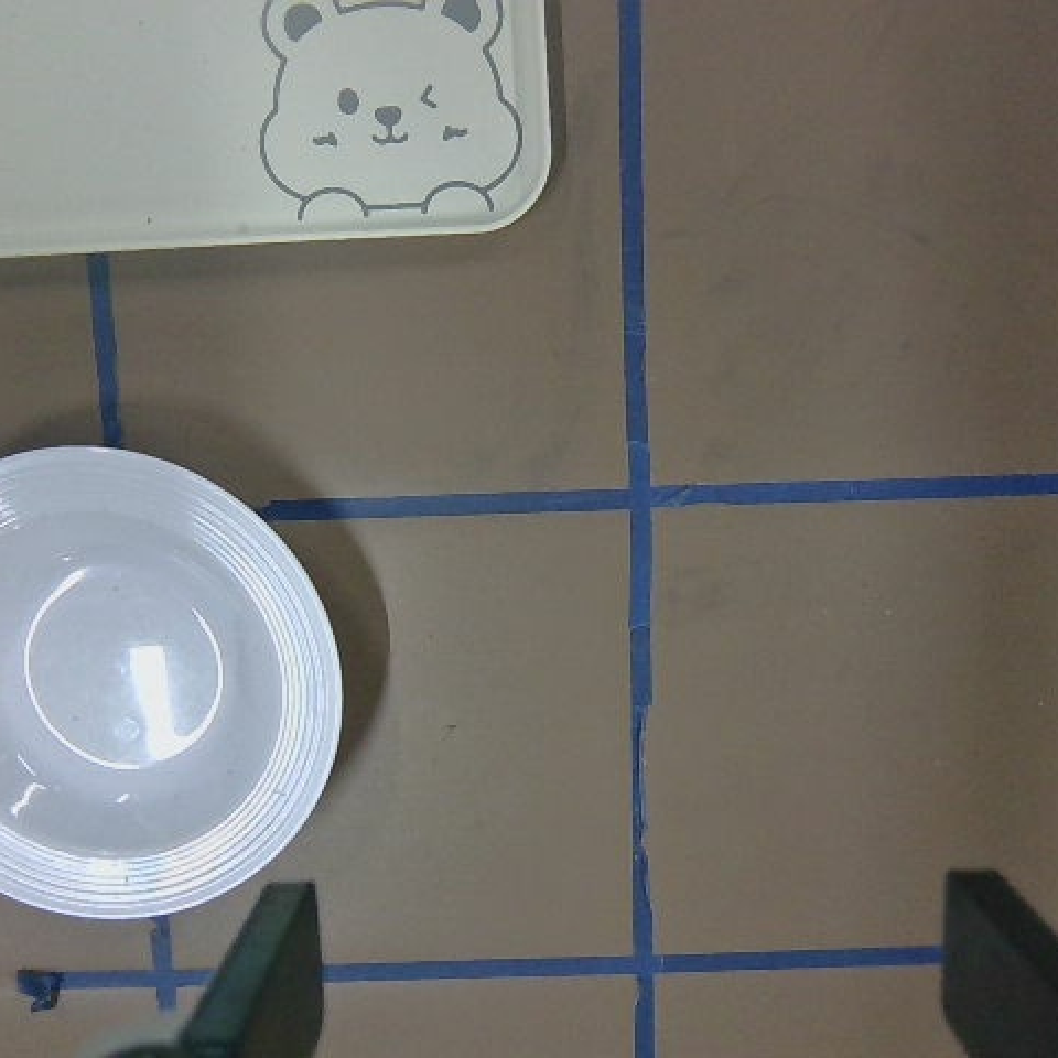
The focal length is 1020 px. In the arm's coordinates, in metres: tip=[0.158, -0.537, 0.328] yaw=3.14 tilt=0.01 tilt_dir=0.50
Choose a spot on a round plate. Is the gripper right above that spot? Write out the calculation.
Round plate: at (95, 660)
Where the gripper would land: (584, 582)
Offset right in the image: about -0.234 m
Offset up in the image: about -0.033 m
Image right, in the arm's axes = (cos(yaw), sin(yaw)) = (cos(3.14), sin(3.14)) = (-1.000, 0.002)
Image up, in the arm's axes = (-sin(yaw), cos(yaw)) = (-0.002, -1.000)
Move = offset right * image right + offset up * image up = -0.234 * (-1.000, 0.002) + (-0.033) * (-0.002, -1.000) = (0.234, 0.033) m
Goal = tip + move = (0.158, -0.537) + (0.234, 0.033) = (0.392, -0.504) m
Length of the move = sqrt(0.234^2 + 0.033^2) = 0.236 m
Lined up (within 0.02 m)? 0.236 >= 0.02, so no
